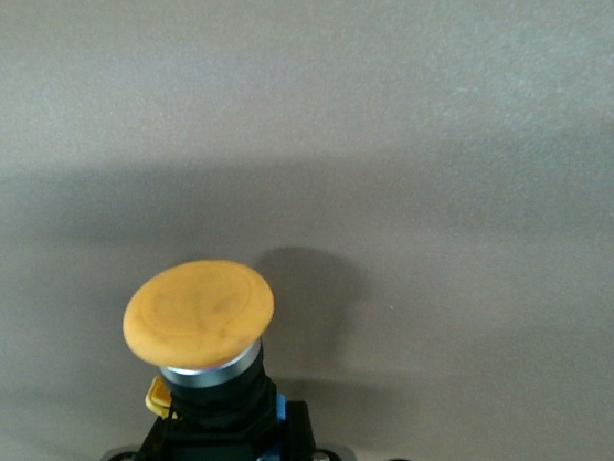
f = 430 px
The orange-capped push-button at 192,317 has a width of 40 millimeters.
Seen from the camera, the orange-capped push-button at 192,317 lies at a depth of 111 millimeters.
